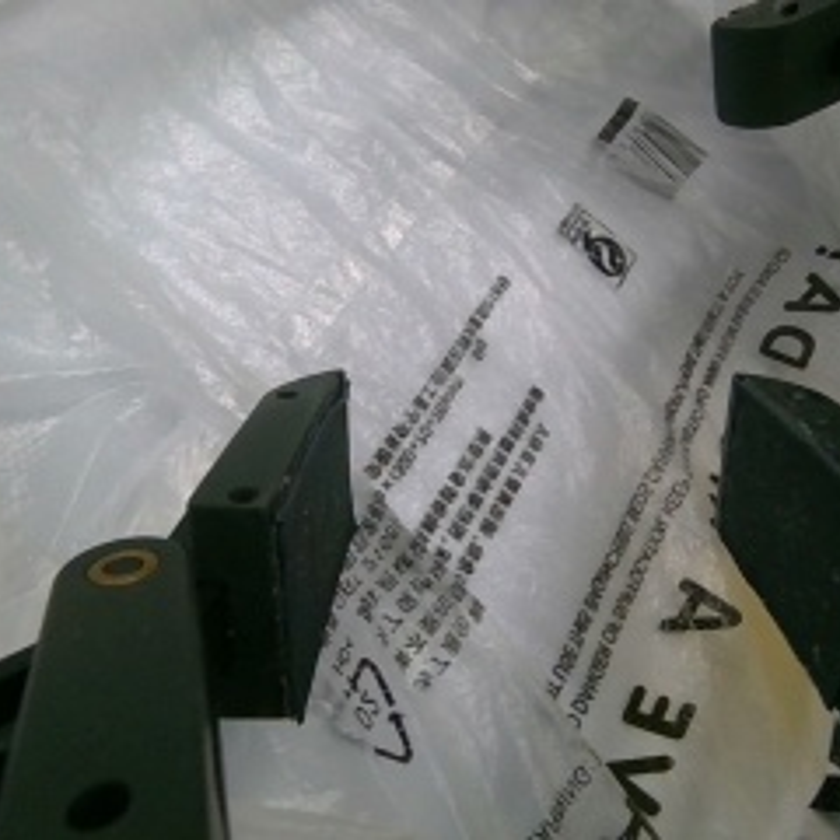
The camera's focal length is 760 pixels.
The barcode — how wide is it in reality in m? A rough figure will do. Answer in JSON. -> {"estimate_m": 0.03}
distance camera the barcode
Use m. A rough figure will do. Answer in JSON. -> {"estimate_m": 0.21}
